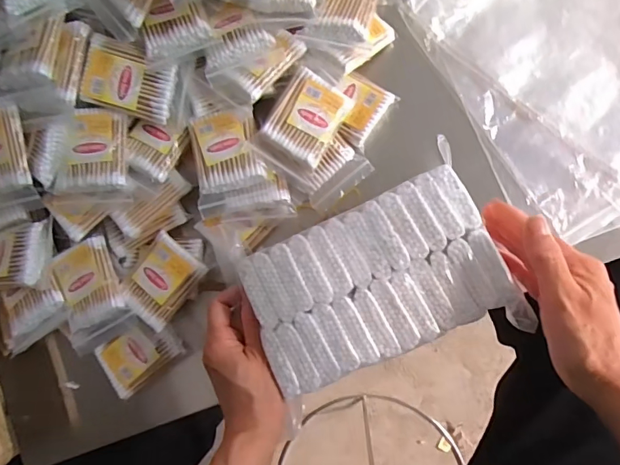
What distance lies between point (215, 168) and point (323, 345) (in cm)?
17.4

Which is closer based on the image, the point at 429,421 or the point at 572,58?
the point at 572,58

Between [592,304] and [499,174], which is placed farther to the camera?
[499,174]

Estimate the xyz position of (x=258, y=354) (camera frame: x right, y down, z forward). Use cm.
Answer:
(-4.1, 9.6, 35.5)

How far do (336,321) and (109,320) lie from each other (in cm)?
20.6

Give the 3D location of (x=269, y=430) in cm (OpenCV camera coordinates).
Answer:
(-3.0, 14.5, 33.3)

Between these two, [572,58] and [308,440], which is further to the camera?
[308,440]

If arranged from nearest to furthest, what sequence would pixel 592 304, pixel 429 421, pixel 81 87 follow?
pixel 592 304
pixel 81 87
pixel 429 421

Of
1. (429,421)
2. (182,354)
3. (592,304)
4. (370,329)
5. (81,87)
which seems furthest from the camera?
(429,421)

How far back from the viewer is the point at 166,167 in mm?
402

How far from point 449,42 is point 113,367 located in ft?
1.41

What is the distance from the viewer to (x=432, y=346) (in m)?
0.84

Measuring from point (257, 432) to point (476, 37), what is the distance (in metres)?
0.39

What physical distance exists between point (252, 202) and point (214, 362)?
137 millimetres

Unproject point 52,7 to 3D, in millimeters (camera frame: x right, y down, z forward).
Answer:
(-210, -184, 369)

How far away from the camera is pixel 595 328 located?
27.6 cm

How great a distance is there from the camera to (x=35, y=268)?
0.39m

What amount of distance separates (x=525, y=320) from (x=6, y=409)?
45.8 centimetres

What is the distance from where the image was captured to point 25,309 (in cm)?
39.6

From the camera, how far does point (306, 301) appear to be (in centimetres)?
34.4

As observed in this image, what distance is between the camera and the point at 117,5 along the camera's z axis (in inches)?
13.99

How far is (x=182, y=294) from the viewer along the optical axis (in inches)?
15.95

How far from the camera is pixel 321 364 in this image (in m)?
0.34
